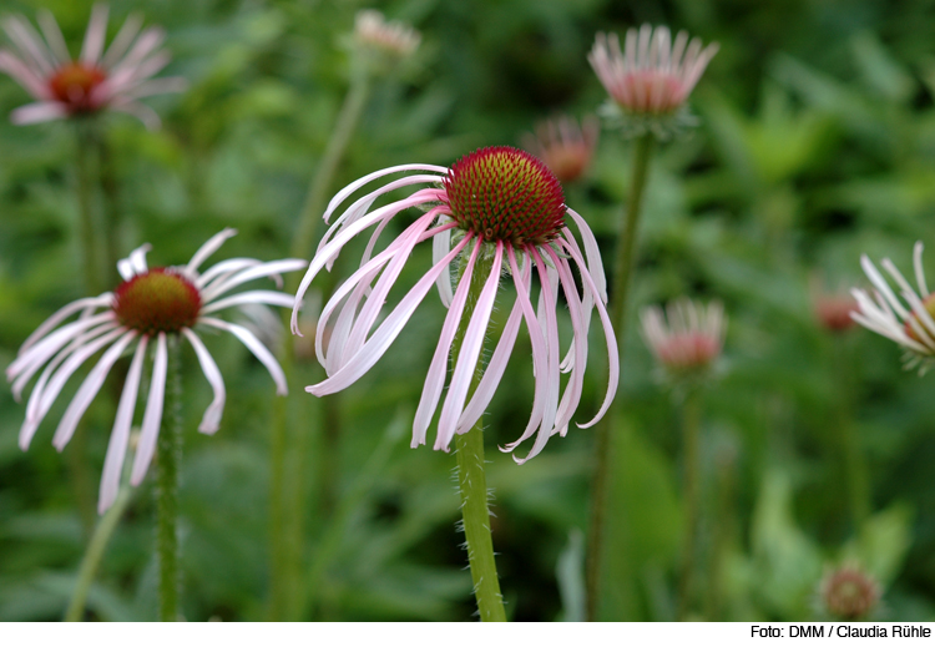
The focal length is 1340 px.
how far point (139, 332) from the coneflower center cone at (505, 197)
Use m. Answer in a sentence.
Taking depth into account, point (139, 332) and the coneflower center cone at (505, 197) are 0.123 m apart.

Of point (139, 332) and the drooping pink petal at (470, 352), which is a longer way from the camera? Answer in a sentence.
Comparing the drooping pink petal at (470, 352) and point (139, 332), the more distant object is point (139, 332).

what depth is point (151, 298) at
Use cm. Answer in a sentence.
Point (151, 298) sits 37.5 cm from the camera.

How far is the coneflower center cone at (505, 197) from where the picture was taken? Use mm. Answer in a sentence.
The distance from the camera to the coneflower center cone at (505, 197) is 313 mm.

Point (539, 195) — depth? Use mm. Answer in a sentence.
Looking through the camera, point (539, 195) is about 326 mm away.

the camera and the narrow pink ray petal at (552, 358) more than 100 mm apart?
Yep

